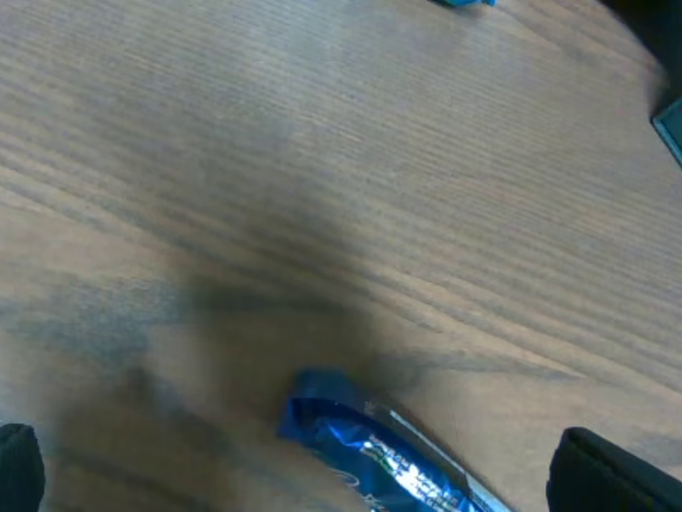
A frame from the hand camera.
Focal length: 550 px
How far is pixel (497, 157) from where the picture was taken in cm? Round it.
Approx. 27 centimetres
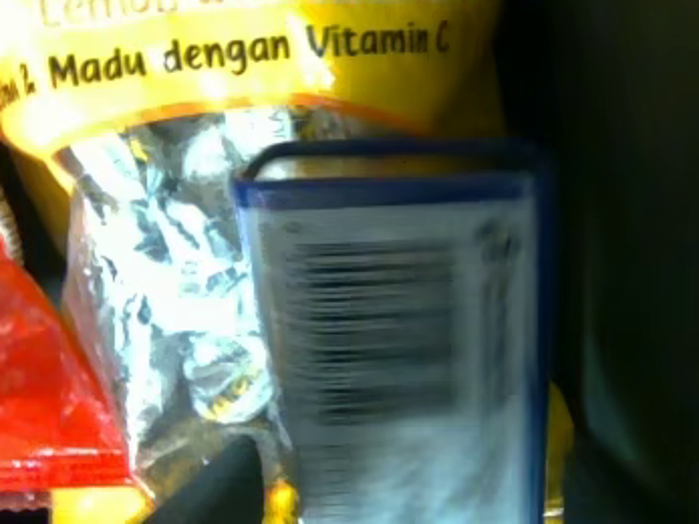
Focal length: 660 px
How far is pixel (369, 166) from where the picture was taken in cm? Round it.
Approx. 8 centimetres
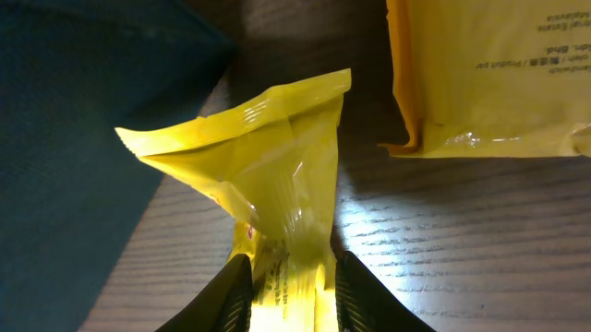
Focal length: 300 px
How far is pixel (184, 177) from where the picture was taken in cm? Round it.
Approx. 8 centimetres
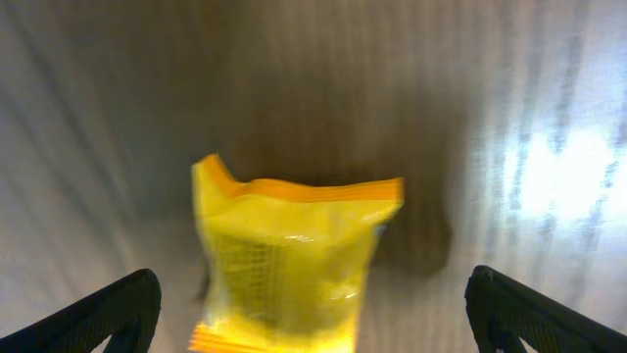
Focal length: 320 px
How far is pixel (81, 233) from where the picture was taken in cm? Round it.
Approx. 14 centimetres
